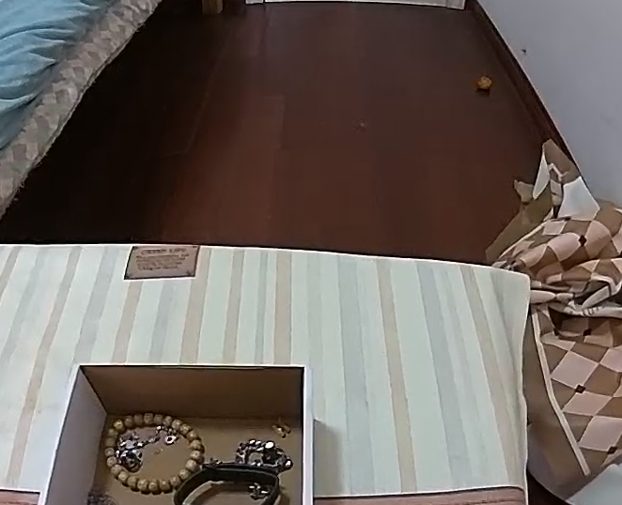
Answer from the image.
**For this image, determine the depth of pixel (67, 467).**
Close to 14 inches.

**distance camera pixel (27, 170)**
It's roughly 32 inches from the lens.

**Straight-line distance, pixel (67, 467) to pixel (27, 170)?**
It's about 23 inches.

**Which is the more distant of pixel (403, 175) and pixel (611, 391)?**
Probably pixel (403, 175).

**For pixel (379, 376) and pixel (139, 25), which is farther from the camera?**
It would be pixel (139, 25).

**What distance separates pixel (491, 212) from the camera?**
Estimated at 53 inches.

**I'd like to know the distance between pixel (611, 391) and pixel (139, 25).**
It comes to 49 inches.

